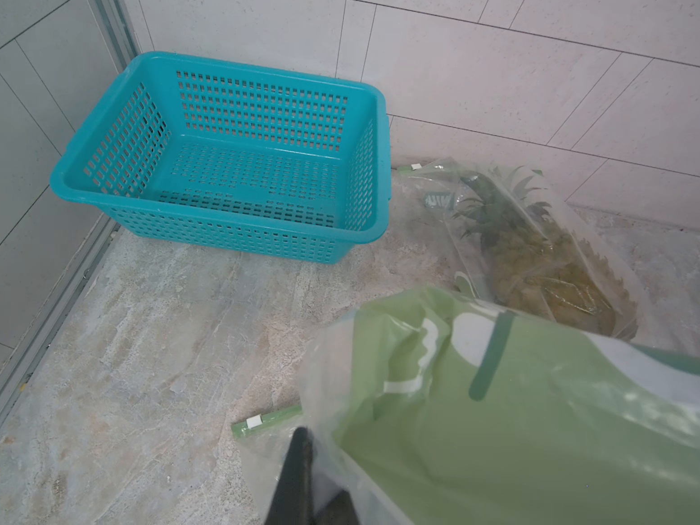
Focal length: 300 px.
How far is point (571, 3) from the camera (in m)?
0.329
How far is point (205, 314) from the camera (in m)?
0.348
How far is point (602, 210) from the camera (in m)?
0.516
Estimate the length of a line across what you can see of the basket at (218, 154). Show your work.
Real size ≈ 34.7 cm
Edge pixels: (76, 132), (390, 179)
Apparent size = √((390 − 76)² + (179 − 132)²) = 317 px
